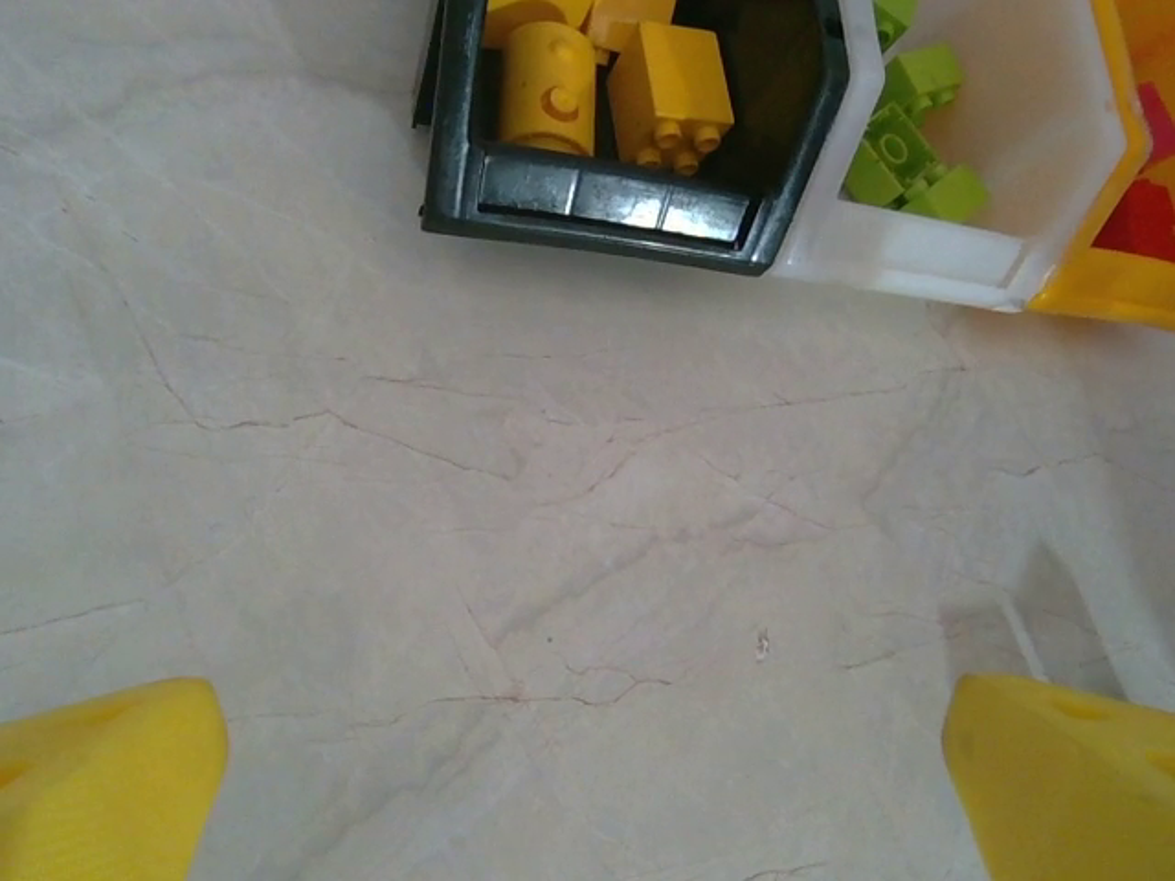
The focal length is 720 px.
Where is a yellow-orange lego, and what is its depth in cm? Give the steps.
Pixel: (667, 81)
Endpoints: (608, 89), (732, 108)
Apparent size = √((732 − 608)² + (108 − 89)²) = 125 px
Real size ≈ 4.7 cm
Distance = focal length × real size / apparent size = 720 × 4.7 / 125 = 27.1 cm
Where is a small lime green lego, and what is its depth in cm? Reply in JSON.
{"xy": [924, 78], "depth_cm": 29.6}
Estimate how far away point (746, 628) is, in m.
0.25
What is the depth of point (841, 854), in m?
0.24
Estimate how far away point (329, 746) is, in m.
0.20
